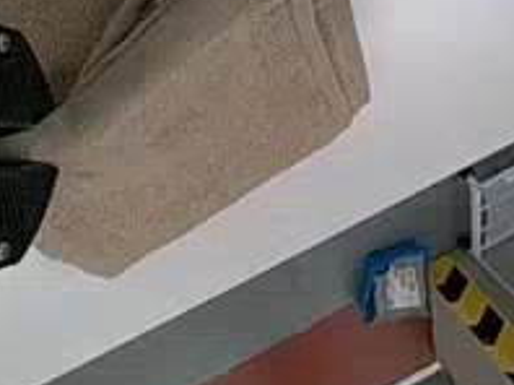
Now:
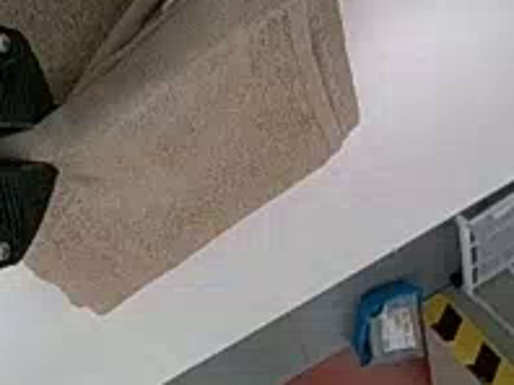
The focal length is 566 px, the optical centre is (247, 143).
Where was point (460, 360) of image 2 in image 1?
[464, 321]
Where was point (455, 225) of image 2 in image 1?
[467, 187]
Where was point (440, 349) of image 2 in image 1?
[443, 310]
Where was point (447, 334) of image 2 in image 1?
[452, 295]
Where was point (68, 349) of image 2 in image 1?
[67, 280]
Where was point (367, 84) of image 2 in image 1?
[390, 12]
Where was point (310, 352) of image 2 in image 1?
[314, 307]
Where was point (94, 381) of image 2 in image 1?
[94, 314]
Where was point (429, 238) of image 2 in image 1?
[439, 198]
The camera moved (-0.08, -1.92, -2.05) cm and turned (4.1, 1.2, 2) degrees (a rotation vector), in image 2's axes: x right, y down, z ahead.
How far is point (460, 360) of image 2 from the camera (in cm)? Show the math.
Same point in image 1: (464, 321)
Lens distortion: small
Corrected for the turn = (464, 321) rotated by (-4.1, -1.2, -2) degrees = (463, 357)
Shift in x = 463 − 460 = 3 px, too small to triangulate
Estimated depth ≈ 198.1 cm
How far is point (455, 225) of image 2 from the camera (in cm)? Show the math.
Same point in image 1: (467, 187)
Lens distortion: small
Corrected for the turn = (467, 187) rotated by (-4.1, -1.2, -2) degrees = (457, 220)
Shift in y = 220 − 225 = -5 px, too small to triangulate
Estimated depth ≈ 197.4 cm
